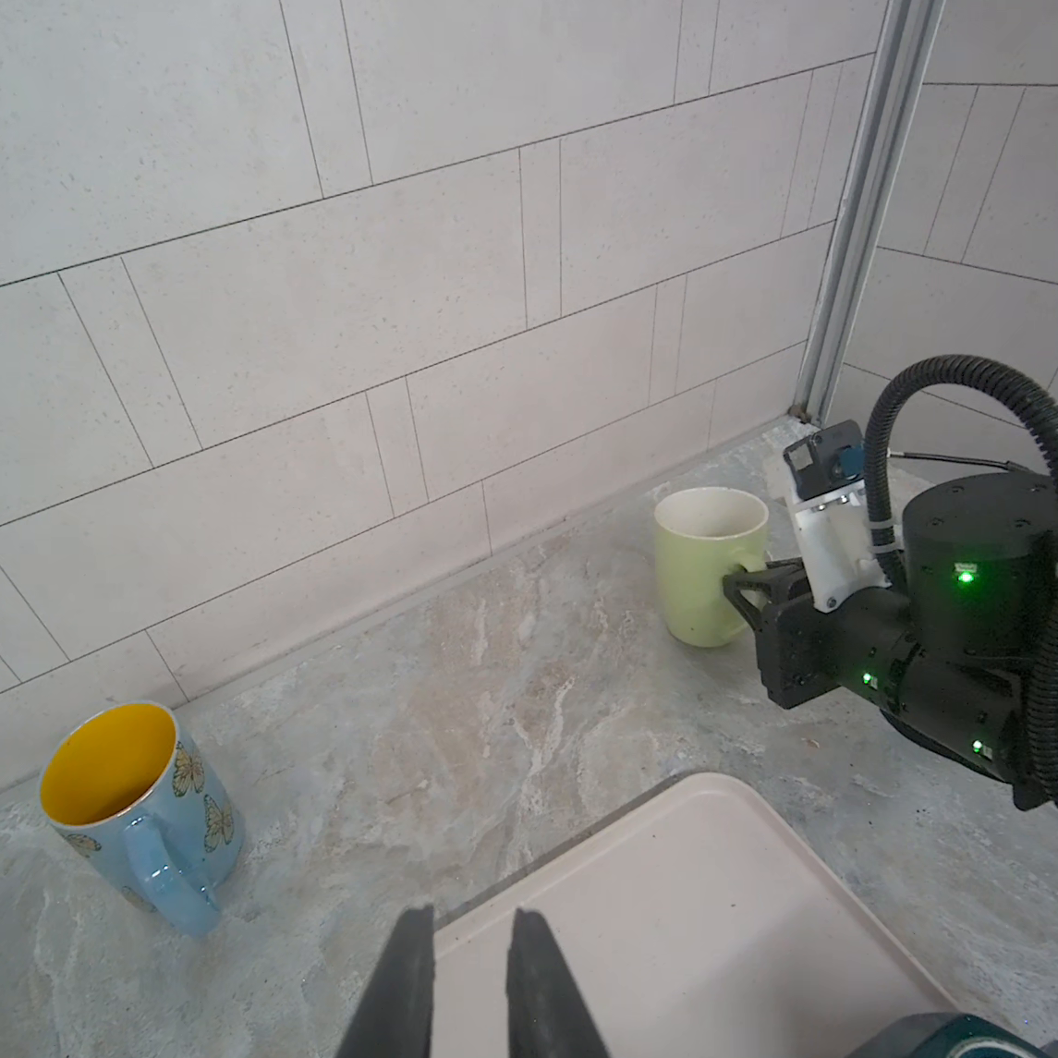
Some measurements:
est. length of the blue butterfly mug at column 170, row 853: 5 inches
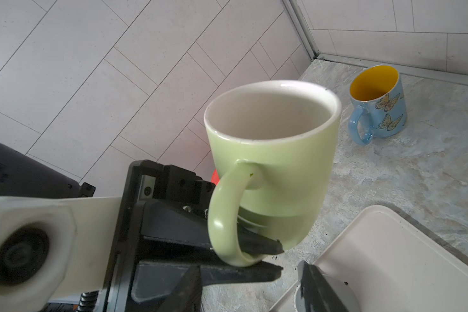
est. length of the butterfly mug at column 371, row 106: 5 inches
